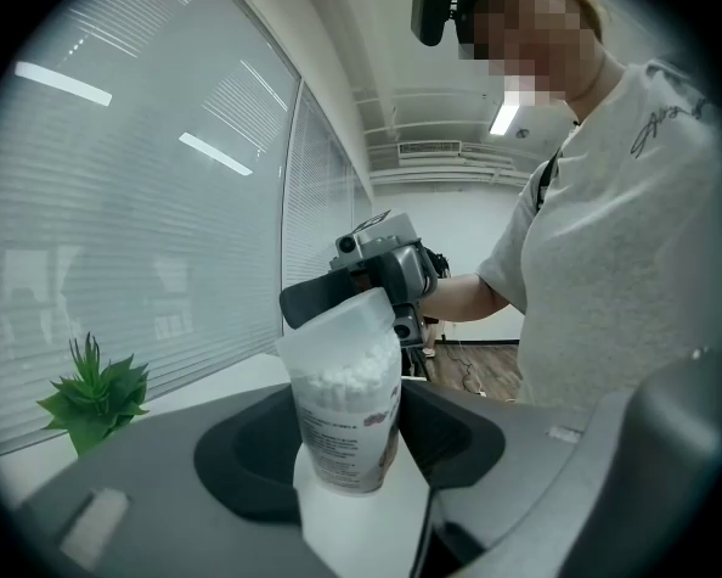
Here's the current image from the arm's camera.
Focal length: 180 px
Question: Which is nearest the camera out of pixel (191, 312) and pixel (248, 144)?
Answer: pixel (191, 312)

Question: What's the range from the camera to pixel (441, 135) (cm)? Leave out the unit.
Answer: 229.0

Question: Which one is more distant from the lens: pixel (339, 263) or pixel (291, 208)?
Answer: pixel (291, 208)

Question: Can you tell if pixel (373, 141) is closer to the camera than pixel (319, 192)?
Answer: no

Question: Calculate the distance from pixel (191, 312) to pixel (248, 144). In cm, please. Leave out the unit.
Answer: 62.7

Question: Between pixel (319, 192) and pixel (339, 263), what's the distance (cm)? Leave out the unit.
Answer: 109.9

